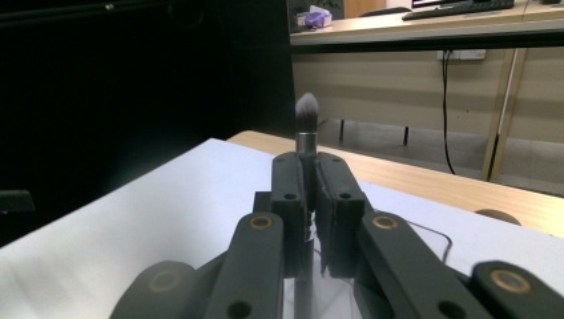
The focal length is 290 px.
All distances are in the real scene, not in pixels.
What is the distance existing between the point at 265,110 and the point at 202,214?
115.1 cm

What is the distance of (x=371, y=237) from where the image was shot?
62 mm

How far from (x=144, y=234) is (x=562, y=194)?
1.561m

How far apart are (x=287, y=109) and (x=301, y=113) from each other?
53.51 inches

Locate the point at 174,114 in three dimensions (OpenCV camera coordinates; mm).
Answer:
(-487, -199, 1318)

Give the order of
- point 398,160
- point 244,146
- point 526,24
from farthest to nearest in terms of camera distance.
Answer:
point 398,160, point 526,24, point 244,146

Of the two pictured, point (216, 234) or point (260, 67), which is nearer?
point (216, 234)

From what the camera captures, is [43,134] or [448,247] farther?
[43,134]

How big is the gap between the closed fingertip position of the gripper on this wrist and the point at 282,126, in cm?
140.1

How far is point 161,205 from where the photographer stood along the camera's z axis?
46.4cm

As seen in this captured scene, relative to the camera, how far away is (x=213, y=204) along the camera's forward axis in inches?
17.41

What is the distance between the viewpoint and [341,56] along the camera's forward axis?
1492mm

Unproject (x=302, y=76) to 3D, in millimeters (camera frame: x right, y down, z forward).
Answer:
(124, -485, 1704)

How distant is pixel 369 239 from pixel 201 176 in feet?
1.607

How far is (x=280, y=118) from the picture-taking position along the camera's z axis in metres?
1.486

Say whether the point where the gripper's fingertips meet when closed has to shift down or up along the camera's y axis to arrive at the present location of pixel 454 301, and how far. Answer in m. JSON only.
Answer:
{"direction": "down", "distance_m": 0.017}

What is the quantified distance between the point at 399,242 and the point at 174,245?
1.208ft

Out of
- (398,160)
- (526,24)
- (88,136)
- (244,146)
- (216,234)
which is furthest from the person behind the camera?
(398,160)

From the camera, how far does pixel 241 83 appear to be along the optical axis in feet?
4.856

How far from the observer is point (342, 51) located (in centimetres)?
109.2

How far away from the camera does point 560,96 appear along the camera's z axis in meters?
1.055

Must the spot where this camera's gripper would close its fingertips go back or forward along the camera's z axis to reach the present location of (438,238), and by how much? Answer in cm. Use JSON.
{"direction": "forward", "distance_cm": 8.0}

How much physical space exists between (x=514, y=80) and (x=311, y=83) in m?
0.937

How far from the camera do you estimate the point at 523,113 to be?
1149mm

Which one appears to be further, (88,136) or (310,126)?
(88,136)

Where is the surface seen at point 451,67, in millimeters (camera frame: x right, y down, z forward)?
(716, -386, 1210)

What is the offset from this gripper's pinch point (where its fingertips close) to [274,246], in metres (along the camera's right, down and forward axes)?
(-0.010, 0.012, -0.052)
